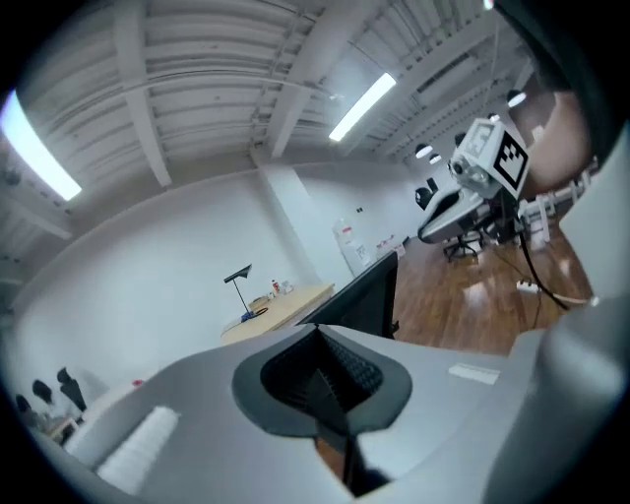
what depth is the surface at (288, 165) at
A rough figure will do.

about 2.3 meters

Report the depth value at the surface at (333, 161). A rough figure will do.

about 3.1 meters

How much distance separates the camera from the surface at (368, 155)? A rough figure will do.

about 4.2 meters

